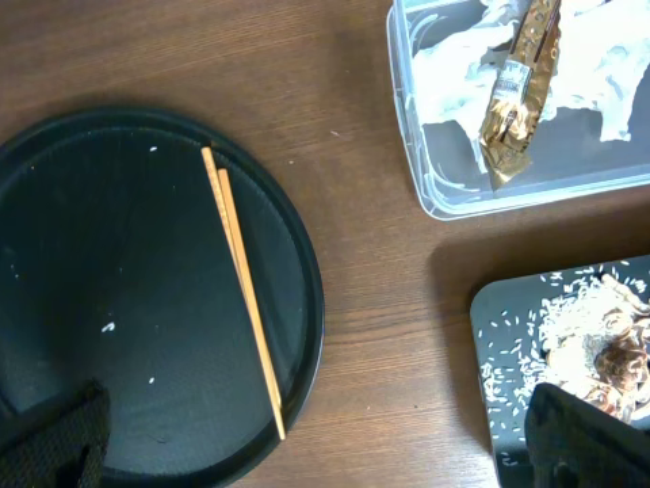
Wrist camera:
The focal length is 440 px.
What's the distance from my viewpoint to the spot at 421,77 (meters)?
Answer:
0.359
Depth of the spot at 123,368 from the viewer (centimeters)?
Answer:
40.8
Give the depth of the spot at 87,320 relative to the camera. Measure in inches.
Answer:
16.0
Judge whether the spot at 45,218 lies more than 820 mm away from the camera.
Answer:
No.
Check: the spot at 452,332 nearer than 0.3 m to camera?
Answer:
No.
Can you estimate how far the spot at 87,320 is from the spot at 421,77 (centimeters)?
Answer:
37.0
